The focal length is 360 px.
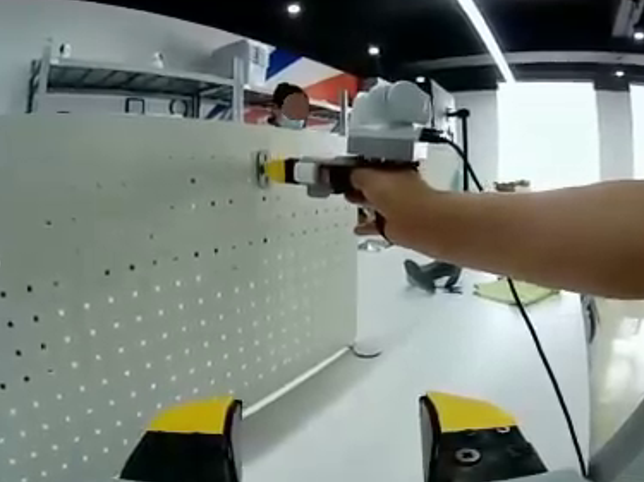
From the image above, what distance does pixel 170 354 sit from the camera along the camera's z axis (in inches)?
13.67

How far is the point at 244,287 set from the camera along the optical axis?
427 mm

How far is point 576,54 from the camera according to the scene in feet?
11.511

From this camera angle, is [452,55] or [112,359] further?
[452,55]

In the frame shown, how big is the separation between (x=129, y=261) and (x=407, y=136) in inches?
11.68

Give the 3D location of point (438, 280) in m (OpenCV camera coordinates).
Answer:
(0.345, 0.118, 1.034)

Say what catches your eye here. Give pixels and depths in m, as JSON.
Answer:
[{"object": "white worktop", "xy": [385, 393], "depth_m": 0.495}, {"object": "perforated white mounting plate", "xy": [78, 289], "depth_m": 0.263}]

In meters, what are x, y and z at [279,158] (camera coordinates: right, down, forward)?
(-0.055, -0.104, 0.452)

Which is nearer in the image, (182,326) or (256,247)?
(182,326)

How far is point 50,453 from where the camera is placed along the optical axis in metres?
0.228

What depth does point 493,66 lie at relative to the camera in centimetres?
481.3

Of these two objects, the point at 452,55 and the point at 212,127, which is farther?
the point at 452,55

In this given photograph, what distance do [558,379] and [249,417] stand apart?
47.3 centimetres

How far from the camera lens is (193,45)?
111.99 inches

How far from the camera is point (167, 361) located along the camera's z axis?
34.4 cm

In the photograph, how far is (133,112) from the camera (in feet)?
8.222

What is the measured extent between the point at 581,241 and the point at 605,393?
7.047ft

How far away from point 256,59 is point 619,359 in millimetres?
3737
